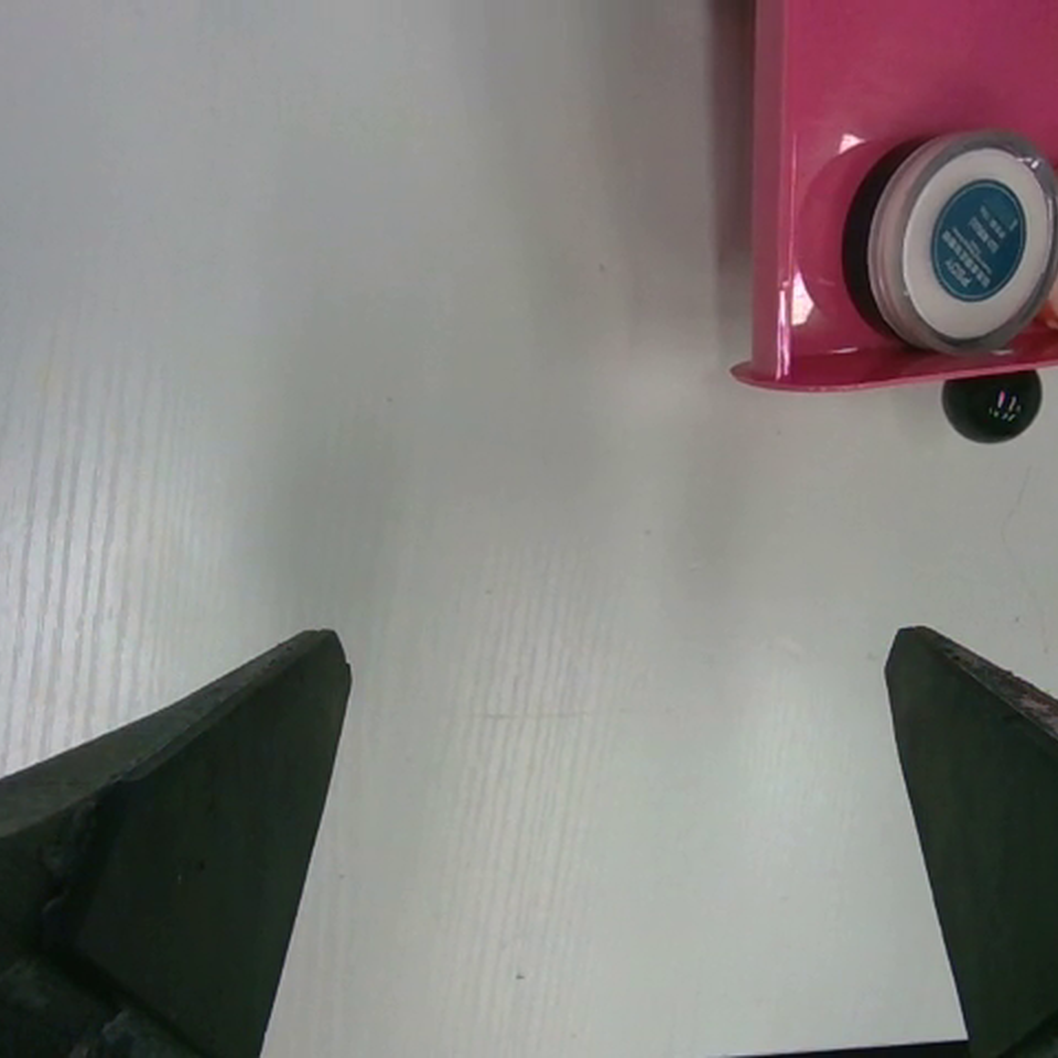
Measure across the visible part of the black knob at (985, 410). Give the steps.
Real size ≈ 2.9 cm
Endpoints: (945, 415), (1039, 404)
Apparent size = √((1039 - 945)² + (415 - 404)²) = 95 px
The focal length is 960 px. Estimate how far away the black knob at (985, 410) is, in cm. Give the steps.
Distance = focal length · real size / apparent size = 960 · 2.9 / 95 = 29.3 cm
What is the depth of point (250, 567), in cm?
27.6
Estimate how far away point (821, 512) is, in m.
0.343
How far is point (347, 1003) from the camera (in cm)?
29.3
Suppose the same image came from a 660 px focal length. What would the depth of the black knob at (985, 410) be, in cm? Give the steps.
Distance = focal length · real size / apparent size = 660 · 2.9 / 95 = 20.1 cm
